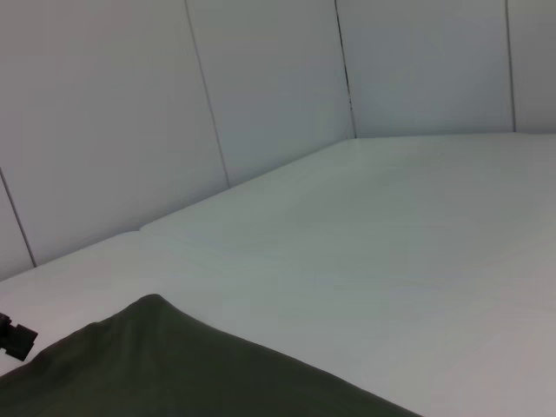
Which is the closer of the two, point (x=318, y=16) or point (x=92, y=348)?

Point (x=92, y=348).

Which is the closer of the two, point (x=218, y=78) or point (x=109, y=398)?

Point (x=109, y=398).

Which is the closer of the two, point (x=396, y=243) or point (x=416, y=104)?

Point (x=396, y=243).

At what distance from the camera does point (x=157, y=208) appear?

Around 94.0 centimeters.

